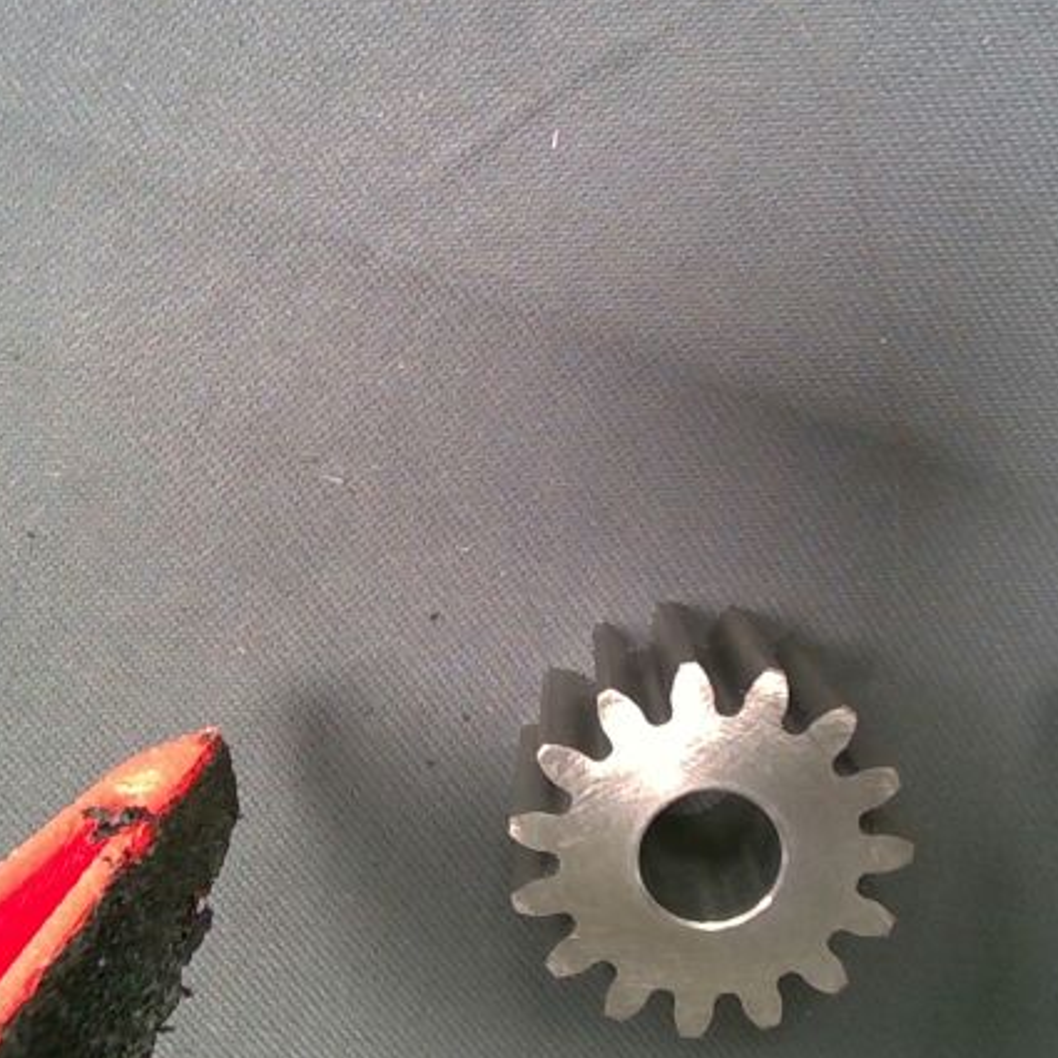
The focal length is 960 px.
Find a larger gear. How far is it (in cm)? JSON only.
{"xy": [710, 842], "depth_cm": 11.1}
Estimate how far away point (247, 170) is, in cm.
11.1
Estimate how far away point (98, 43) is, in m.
0.11
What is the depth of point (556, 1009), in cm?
12.7
